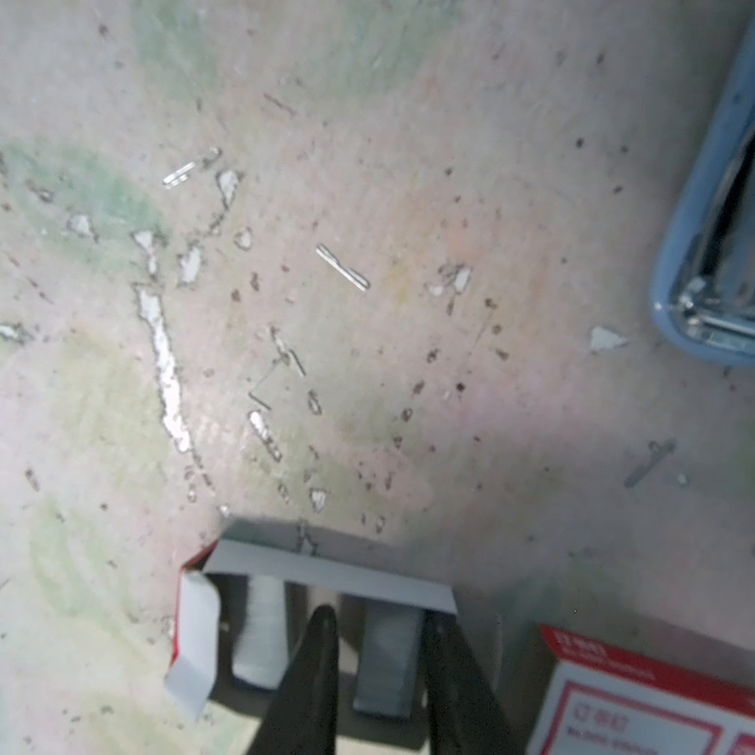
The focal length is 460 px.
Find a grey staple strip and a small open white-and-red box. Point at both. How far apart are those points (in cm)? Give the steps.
Grey staple strip: pixel (387, 667), depth ≈ 9.0 cm
Small open white-and-red box: pixel (333, 573), depth ≈ 9.5 cm
Offset across the image ≈ 1.9 cm
Depth offset = 9.5 − 9.0 = 0.5 cm
Total distance = √(offset across the image² + depth offset²) = √(1.9² + 0.5²) = 2.0 cm
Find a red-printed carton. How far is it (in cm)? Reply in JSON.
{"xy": [650, 703], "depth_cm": 8.6}
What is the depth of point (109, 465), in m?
0.098
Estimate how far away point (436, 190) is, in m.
0.085
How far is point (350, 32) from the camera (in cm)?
8.1
